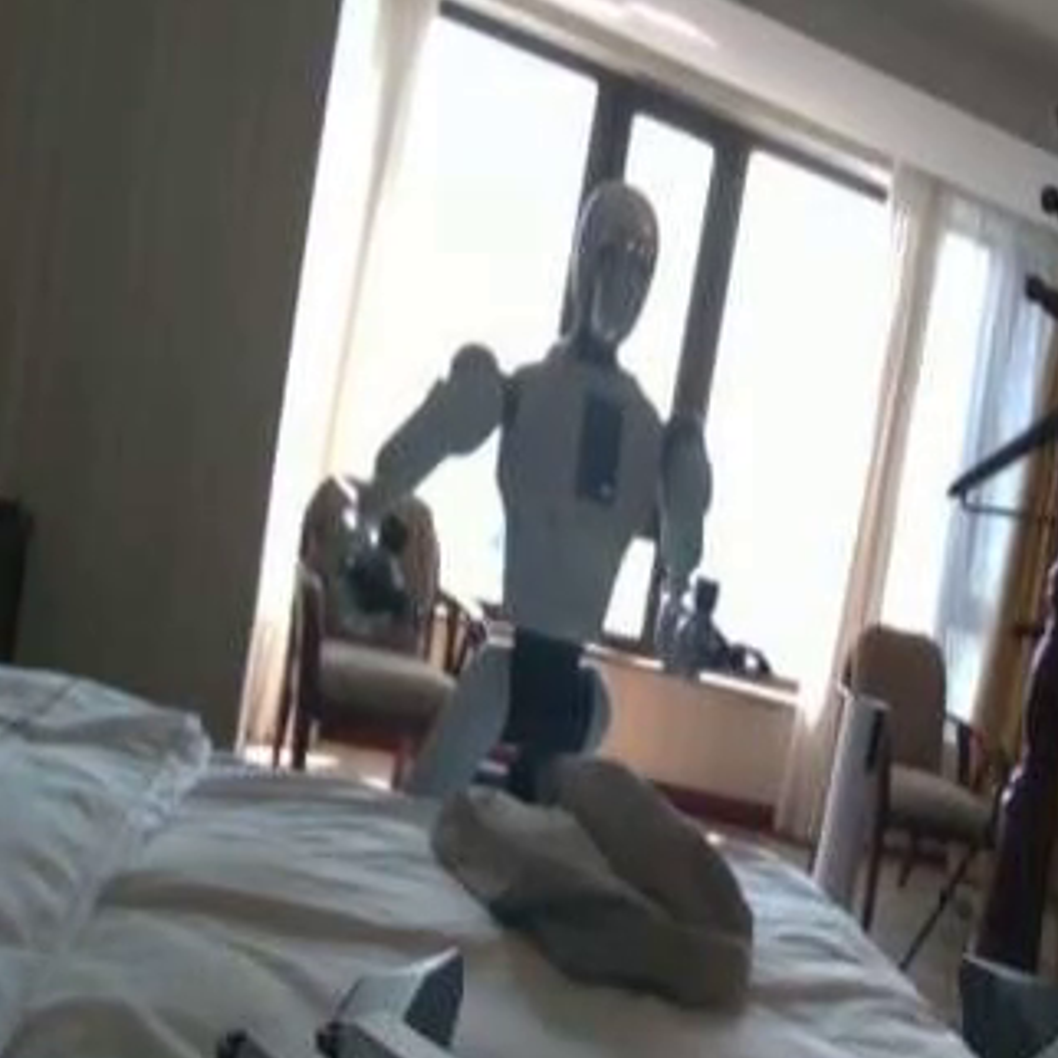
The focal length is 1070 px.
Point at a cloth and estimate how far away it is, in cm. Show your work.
Position in the image: (606, 875)
Edge pixels: (524, 802), (727, 1004)
Size in pixels = √((727 - 524)² + (1004 - 802)²) = 286 px
Actual size ≈ 38.0 cm
Depth = focal length · actual size / size in pixels = 1070 · 38.0 / 286 = 142.2 cm
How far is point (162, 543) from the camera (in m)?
3.161
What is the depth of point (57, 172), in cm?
301.9
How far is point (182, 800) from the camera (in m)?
1.366
